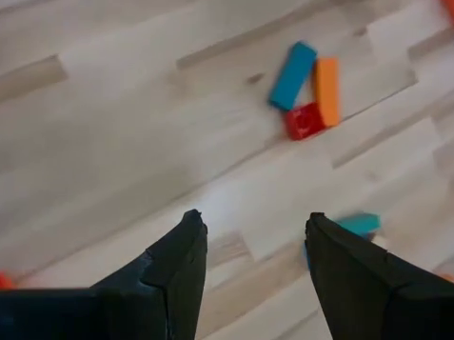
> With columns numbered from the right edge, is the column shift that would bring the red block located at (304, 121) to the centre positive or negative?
Positive
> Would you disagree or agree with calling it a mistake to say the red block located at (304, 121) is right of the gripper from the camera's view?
Disagree
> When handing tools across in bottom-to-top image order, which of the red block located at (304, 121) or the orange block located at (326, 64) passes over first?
The red block
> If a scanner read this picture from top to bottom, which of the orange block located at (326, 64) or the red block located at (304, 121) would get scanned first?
The orange block
